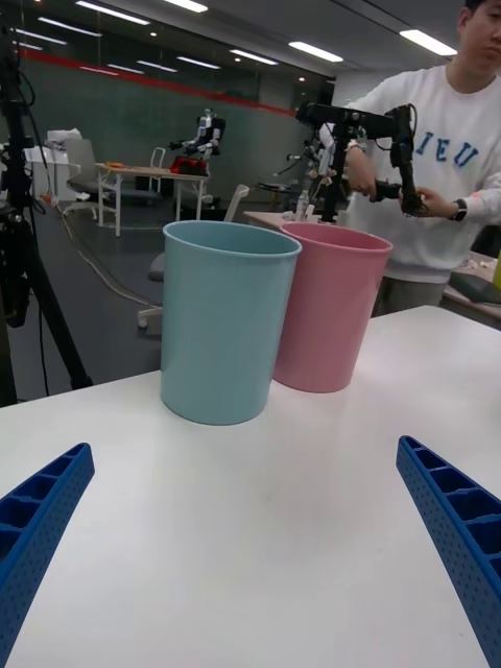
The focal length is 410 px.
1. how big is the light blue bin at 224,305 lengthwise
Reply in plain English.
The length of the light blue bin at 224,305 is about 0.246m.
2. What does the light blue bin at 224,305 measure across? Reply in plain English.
The light blue bin at 224,305 is approximately 0.130m in width.
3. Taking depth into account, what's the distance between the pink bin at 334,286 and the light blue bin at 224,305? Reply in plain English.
A string stretched from the pink bin at 334,286 to the light blue bin at 224,305 would measure 0.164m.
